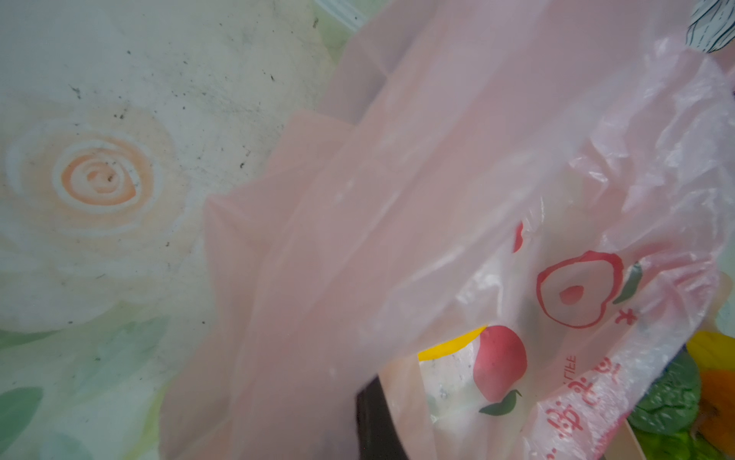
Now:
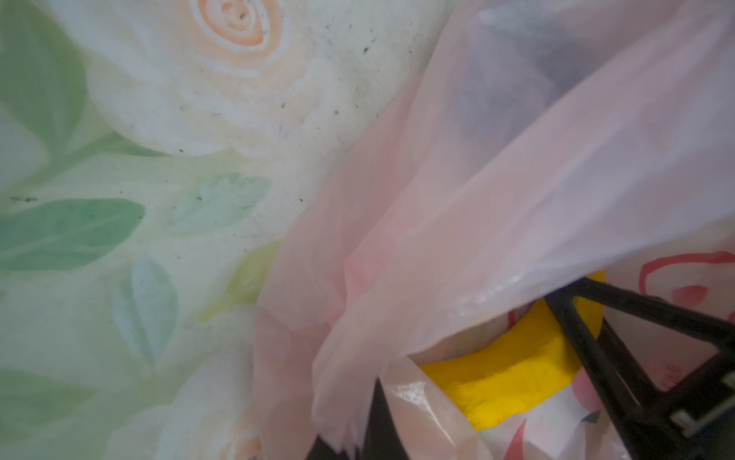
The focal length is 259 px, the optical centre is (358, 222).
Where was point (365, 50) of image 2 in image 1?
[241, 165]
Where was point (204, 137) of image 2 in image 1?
[93, 301]
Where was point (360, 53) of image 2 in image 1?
[237, 170]
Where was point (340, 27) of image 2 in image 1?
[211, 154]
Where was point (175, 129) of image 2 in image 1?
[61, 305]
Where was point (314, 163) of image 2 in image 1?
[209, 285]
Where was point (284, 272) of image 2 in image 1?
[199, 395]
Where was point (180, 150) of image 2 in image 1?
[70, 321]
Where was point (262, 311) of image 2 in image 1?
[183, 438]
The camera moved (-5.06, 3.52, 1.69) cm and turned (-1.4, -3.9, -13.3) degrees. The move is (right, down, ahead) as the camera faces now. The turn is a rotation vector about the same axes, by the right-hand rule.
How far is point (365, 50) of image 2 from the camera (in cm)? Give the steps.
Match in image 1: (241, 165)
Lens distortion: small, but non-square pixels can throw off triangulation
Estimated depth: about 13.1 cm
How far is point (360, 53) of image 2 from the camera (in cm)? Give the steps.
Match in image 1: (237, 170)
Lens distortion: small, but non-square pixels can throw off triangulation
Estimated depth: about 13.0 cm
